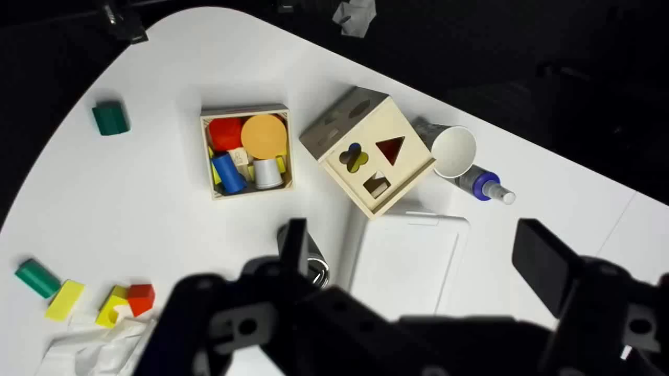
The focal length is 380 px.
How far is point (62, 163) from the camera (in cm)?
56.9
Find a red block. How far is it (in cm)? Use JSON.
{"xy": [140, 291], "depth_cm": 65.3}
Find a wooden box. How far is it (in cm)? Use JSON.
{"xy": [363, 127], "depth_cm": 56.3}
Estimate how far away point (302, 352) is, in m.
0.098
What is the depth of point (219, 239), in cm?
68.2
